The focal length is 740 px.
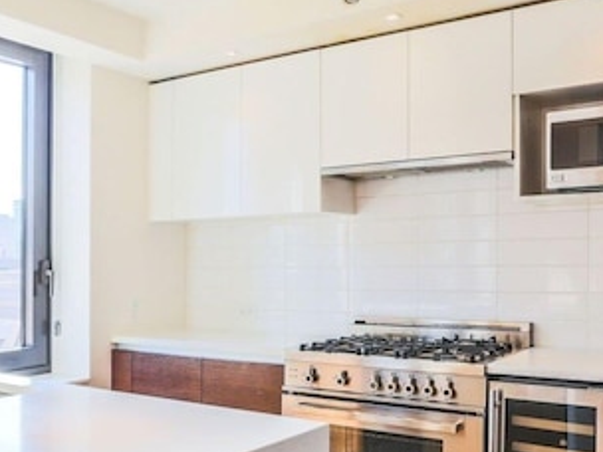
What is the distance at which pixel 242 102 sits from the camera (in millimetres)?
3567

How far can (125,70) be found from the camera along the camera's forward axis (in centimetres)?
363

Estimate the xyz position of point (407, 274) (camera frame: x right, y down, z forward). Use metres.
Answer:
(0.46, 0.23, 3.47)

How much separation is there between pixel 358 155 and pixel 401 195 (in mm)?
370

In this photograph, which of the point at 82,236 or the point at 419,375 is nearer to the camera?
the point at 419,375

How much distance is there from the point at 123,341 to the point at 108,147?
960 millimetres

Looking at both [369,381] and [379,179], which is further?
[379,179]

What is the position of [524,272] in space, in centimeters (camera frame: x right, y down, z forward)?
(89, 20, 322)

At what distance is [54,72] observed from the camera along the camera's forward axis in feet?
11.6

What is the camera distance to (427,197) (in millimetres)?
3432

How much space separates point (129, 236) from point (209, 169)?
1.75 feet

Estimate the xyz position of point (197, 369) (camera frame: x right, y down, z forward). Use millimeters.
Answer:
(-468, 649, 3271)

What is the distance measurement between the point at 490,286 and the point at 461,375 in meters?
0.69

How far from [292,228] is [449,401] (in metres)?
1.34

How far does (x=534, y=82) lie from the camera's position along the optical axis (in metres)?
2.91

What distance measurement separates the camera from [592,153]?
112 inches

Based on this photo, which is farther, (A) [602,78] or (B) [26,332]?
(B) [26,332]

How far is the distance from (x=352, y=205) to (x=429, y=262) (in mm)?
448

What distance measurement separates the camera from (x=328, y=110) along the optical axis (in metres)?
3.33

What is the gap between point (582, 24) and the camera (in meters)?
2.84

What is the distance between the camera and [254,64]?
140 inches
